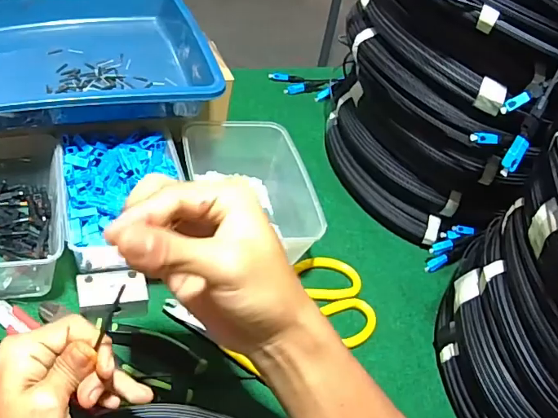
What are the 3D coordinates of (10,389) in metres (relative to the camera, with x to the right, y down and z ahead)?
(-0.145, 0.103, 0.238)

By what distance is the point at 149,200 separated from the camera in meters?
0.245

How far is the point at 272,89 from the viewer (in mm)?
739

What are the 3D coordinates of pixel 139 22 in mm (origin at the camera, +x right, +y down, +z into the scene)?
(-174, -257, 635)

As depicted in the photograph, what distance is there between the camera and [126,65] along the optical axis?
0.548 m

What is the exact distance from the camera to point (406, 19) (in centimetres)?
46.1

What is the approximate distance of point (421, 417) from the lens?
43.4 centimetres

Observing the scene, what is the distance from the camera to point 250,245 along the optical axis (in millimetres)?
249

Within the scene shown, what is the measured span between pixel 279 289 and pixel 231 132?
15.54 inches

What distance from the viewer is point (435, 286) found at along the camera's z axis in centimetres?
55.3

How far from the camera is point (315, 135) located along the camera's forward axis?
696mm

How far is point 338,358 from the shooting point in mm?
280

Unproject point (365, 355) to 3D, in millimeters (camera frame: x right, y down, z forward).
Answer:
(91, 136, 473)
